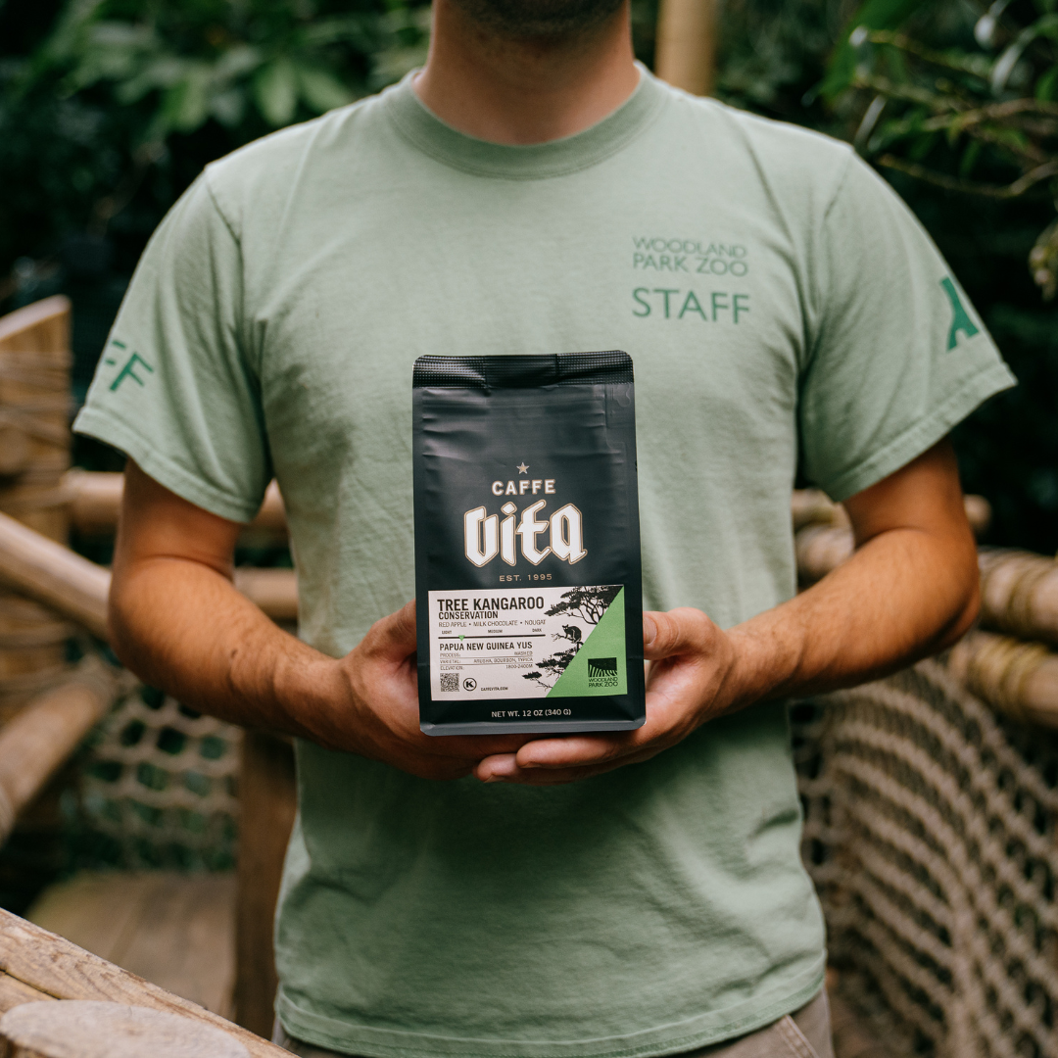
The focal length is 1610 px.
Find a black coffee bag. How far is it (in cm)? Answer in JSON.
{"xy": [527, 543], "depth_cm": 103.3}
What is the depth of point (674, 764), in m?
1.212
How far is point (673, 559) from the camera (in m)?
1.220
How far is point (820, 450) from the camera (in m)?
1.299
